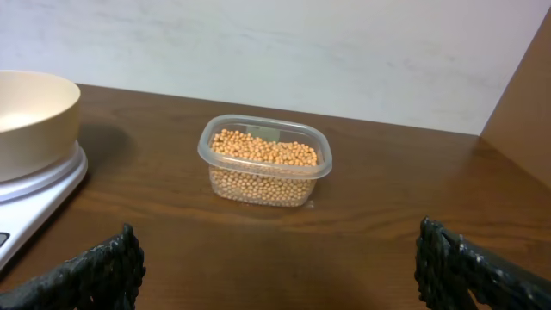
Input: The scale located at (33, 194) — left of the gripper or not?
Output: Yes.
Input: What's the along-axis gap between the gripper tips and the scale located at (33, 194)?
Output: 16.6 cm.
